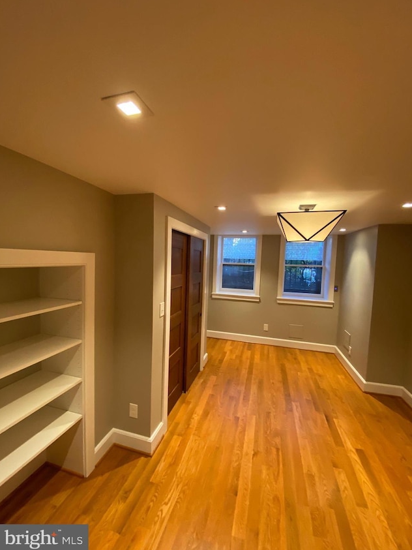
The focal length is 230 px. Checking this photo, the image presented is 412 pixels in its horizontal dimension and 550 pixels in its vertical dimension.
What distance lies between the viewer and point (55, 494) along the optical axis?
1.65 meters

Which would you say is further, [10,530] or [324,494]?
[324,494]

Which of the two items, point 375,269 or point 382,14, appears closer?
point 382,14

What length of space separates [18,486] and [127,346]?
3.94 ft

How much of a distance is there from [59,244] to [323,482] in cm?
267

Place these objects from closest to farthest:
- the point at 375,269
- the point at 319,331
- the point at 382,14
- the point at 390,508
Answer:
the point at 382,14 < the point at 390,508 < the point at 375,269 < the point at 319,331

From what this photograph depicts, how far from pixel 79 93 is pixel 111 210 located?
48.4 inches

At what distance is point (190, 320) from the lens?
2.94 meters

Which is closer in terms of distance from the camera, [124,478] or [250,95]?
[250,95]

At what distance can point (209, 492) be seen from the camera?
1696 millimetres

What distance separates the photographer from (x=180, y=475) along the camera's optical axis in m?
1.83

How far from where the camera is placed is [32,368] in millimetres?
1755

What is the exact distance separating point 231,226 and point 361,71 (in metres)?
3.05

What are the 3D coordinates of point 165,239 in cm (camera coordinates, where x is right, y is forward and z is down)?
(-36, 207, -32)

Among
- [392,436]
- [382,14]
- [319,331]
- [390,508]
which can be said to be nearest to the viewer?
[382,14]

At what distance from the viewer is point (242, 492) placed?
5.62 ft

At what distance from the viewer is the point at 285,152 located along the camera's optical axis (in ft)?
3.74

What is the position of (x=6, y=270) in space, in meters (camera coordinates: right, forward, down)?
(-1.27, 1.46, -0.03)

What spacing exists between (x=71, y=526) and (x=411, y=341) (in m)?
3.84

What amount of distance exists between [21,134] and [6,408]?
151 centimetres

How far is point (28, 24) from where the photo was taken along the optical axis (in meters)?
0.55

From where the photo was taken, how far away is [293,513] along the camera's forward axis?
62.0 inches

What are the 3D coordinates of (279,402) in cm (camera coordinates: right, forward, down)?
(91, 284, 158)
